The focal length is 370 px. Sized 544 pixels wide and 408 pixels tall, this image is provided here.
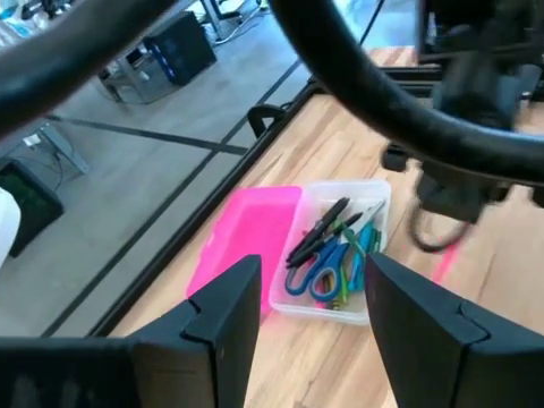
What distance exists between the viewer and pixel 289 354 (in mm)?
438

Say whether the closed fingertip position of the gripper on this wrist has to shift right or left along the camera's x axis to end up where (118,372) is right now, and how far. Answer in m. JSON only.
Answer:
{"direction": "left", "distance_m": 0.028}

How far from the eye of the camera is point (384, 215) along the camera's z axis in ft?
1.599

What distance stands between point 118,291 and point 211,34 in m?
3.067

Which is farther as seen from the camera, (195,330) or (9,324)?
(9,324)

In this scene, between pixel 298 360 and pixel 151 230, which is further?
pixel 151 230

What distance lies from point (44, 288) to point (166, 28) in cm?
227.3

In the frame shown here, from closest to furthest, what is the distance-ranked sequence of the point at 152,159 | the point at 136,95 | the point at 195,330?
the point at 195,330 → the point at 152,159 → the point at 136,95

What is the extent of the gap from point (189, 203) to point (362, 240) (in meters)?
1.838

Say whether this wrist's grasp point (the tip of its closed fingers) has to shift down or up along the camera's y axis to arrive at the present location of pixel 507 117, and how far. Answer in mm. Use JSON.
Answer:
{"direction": "up", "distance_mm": 75}

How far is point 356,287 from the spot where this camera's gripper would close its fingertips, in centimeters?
36.7

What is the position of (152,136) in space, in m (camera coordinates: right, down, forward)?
(-0.978, -0.552, 3.032)

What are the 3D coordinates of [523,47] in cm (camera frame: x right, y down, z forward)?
(16.4, -10.3, 23.5)

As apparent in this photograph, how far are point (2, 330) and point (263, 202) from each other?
2.210 meters

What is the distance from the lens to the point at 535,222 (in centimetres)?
43.4

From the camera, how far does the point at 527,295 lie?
383 millimetres

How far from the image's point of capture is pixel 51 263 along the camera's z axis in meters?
2.354

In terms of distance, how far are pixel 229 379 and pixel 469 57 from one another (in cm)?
26.1

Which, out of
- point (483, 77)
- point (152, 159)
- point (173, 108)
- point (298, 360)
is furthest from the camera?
point (173, 108)

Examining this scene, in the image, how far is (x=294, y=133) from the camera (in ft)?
2.480

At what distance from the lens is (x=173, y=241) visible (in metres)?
0.640

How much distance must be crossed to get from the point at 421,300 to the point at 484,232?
44.5cm

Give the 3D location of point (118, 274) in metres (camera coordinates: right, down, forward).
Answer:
(-0.851, 0.393, 2.046)

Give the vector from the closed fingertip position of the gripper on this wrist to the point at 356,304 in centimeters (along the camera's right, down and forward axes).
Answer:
(9.0, 10.2, 33.6)

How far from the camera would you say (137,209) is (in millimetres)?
2402

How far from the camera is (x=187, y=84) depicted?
3481mm

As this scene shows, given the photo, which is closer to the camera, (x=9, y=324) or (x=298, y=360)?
(x=298, y=360)
